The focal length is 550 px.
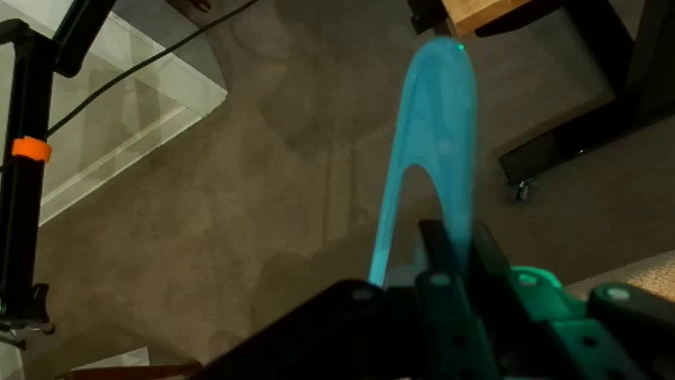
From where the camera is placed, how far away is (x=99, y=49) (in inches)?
51.26

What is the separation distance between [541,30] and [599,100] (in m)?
0.23

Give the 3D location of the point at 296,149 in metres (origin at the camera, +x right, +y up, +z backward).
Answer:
(-0.113, 0.110, -1.517)

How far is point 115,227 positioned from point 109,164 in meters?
0.20

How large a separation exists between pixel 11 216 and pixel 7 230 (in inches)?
0.44

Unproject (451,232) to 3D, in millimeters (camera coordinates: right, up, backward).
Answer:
(32, -12, -152)

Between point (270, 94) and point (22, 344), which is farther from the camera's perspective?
point (22, 344)

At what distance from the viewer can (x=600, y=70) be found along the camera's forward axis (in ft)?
4.07

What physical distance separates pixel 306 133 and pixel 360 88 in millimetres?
193

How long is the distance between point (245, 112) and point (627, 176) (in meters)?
1.02

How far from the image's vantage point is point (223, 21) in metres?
1.70

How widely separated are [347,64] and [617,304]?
1447 millimetres

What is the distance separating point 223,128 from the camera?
163.2cm

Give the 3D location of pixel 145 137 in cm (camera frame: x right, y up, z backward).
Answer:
(-57.8, 15.9, -166.7)

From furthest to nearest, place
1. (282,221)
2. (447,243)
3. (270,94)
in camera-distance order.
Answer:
(270,94) → (282,221) → (447,243)

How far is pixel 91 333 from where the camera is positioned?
1.65 meters

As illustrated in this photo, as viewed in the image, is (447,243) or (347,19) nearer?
(447,243)

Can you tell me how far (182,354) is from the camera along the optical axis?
150.5 cm

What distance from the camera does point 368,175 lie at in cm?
141.5

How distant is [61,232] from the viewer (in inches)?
70.41

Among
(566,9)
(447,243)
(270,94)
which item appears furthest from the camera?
(270,94)

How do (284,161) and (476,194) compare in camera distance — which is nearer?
(476,194)

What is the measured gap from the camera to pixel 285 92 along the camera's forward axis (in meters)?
1.57
